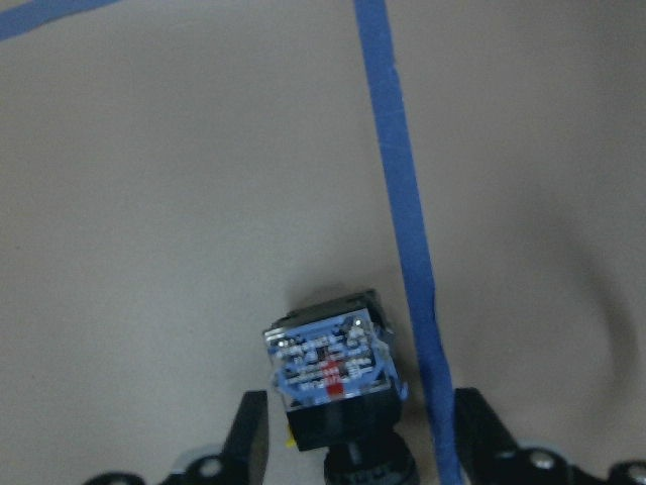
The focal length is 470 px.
[INFO] range to the spot at pixel [421, 215]: 15.6cm
[INFO] the spot at pixel [26, 399] observed depth: 19.8cm
[INFO] the spot at pixel [244, 349] camera depth: 17.5cm
[INFO] distance the spot at pixel [7, 179] to the spot at pixel [421, 215]: 16.1cm
[INFO] measured distance the spot at pixel [26, 399] to the spot at pixel [560, 251]: 21.7cm
[INFO] distance camera to the spot at pixel [560, 251]: 15.0cm
[INFO] the spot at pixel [7, 179] vs the spot at pixel [570, 182] nearer: the spot at pixel [570, 182]
[INFO] the spot at pixel [363, 164] observed depth: 15.8cm
